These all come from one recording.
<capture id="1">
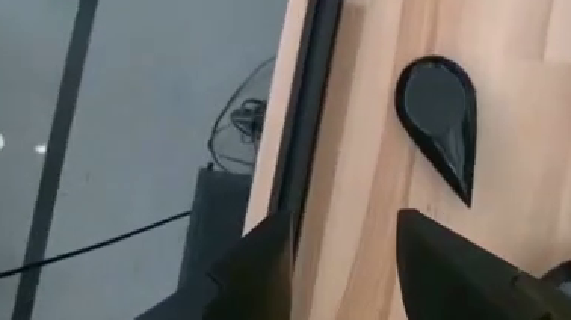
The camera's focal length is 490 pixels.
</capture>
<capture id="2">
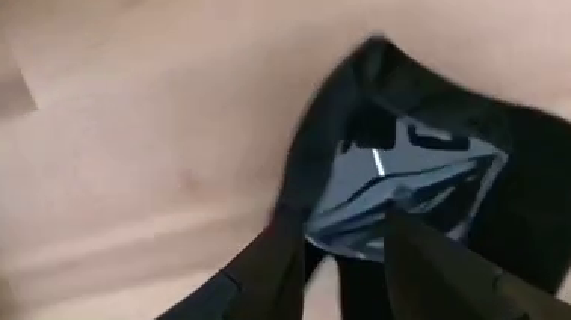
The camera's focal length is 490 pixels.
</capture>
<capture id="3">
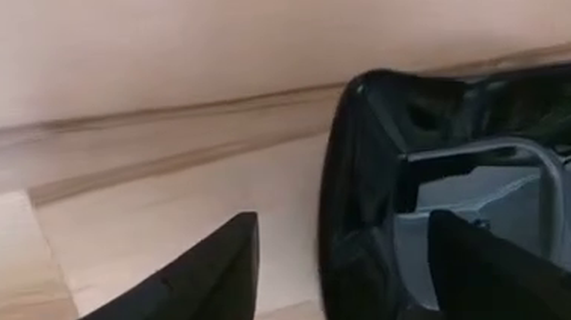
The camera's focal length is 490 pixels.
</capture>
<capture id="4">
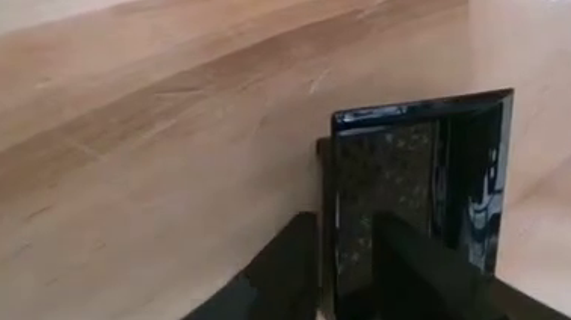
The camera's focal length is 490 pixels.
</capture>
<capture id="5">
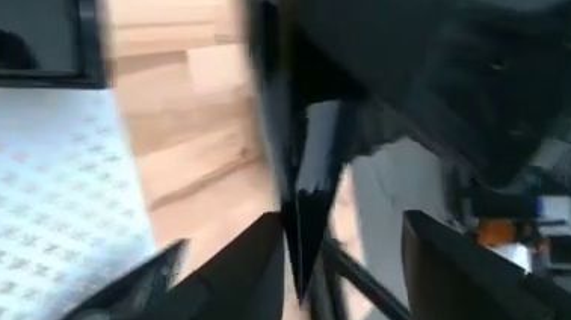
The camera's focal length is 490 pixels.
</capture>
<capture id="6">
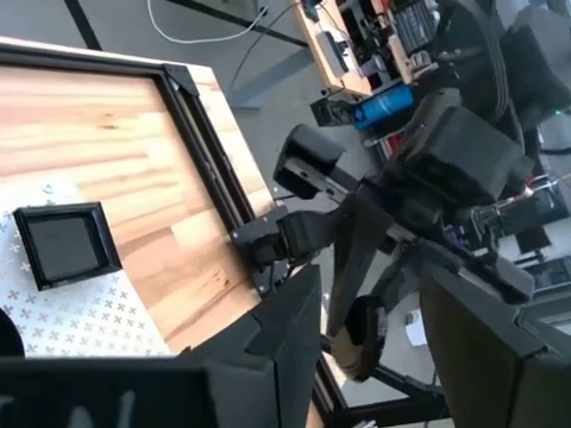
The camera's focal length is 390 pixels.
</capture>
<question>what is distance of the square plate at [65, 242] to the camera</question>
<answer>About 11.8 in from the camera.</answer>
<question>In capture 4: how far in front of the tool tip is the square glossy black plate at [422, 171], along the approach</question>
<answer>Approx. 0.6 in.</answer>
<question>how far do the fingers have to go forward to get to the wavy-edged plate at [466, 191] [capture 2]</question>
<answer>1.4 in forward.</answer>
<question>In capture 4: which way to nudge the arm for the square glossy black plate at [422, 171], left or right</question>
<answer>Right, that's it.</answer>
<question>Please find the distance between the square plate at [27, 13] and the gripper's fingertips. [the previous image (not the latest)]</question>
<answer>The gap is 7.6 in.</answer>
